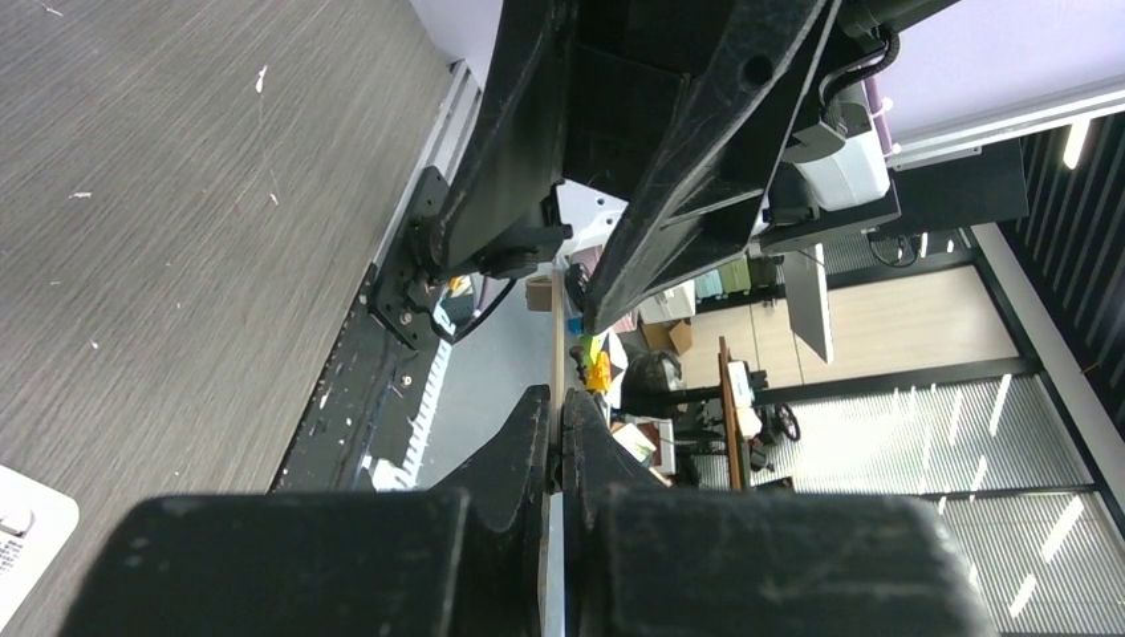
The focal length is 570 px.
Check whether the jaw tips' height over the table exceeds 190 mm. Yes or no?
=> Yes.
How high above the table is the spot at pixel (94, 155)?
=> ~0 mm.
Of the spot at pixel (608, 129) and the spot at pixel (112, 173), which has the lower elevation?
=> The spot at pixel (112, 173).
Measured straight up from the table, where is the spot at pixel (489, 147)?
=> ~245 mm.
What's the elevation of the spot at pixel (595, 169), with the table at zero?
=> ~259 mm.
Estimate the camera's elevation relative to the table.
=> ~311 mm.
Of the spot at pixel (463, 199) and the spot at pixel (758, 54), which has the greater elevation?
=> The spot at pixel (758, 54).
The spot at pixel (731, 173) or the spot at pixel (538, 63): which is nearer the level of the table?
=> The spot at pixel (538, 63).
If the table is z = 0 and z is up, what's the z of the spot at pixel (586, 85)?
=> ~266 mm.
